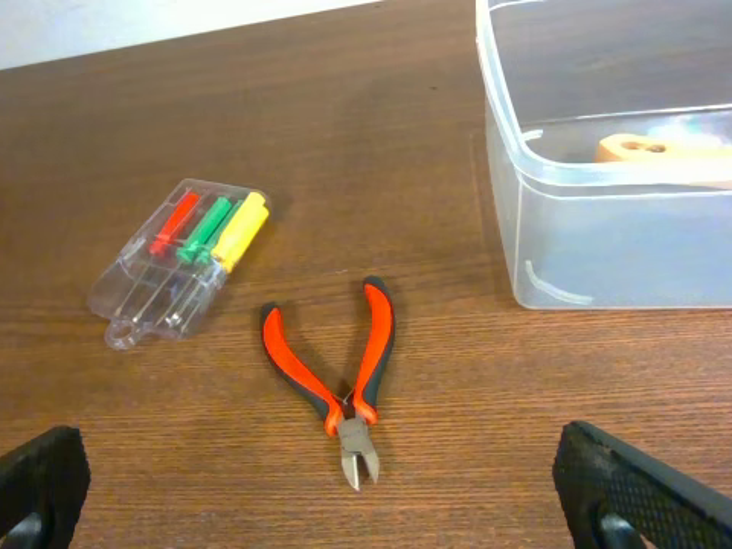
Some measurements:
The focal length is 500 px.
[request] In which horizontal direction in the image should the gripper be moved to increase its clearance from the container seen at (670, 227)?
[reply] left
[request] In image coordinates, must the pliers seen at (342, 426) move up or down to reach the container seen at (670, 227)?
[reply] up
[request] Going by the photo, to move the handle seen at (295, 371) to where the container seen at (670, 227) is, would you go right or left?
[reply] right
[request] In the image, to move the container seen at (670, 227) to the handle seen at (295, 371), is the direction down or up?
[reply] down
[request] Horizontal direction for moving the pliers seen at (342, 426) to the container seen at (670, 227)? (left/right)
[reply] right
